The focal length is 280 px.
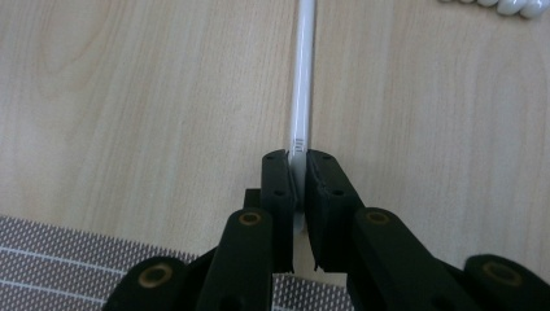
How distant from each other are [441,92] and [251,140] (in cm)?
8.0

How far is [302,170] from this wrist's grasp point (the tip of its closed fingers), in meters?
0.017

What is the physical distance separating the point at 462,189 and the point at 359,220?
0.214 ft

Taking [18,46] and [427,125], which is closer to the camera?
[427,125]

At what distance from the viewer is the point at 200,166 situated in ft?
0.389

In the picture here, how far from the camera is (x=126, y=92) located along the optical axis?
0.413 feet

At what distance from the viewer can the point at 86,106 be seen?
0.127 metres

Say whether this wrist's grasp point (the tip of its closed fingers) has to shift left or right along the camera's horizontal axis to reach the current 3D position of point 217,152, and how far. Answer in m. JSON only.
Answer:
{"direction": "left", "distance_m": 0.034}

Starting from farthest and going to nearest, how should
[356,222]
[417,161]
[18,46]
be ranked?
[18,46], [417,161], [356,222]

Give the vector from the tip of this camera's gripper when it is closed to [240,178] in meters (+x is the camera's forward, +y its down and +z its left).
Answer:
(0.003, 0.002, 0.024)

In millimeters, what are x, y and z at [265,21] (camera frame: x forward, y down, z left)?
(124, -59, 4)

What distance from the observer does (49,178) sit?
12.4 cm

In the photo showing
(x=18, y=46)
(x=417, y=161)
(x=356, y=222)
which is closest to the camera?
(x=356, y=222)

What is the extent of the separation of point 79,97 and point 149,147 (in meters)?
0.042

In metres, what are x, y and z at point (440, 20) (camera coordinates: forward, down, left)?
(0.116, -0.057, -0.069)

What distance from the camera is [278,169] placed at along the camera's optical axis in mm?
86

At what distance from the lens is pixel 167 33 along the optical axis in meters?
0.128

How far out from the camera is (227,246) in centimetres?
6.0

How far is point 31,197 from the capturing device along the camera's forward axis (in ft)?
0.407

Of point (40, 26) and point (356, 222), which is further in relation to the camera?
point (40, 26)

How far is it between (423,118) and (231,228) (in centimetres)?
9.0

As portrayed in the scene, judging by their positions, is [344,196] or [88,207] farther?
[88,207]

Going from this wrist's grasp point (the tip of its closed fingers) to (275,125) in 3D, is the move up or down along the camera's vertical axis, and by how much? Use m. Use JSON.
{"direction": "up", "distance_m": 0.020}

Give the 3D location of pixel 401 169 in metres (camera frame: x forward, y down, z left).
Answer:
(0.111, 0.005, -0.050)

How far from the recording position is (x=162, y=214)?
117mm

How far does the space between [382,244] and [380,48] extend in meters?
0.088
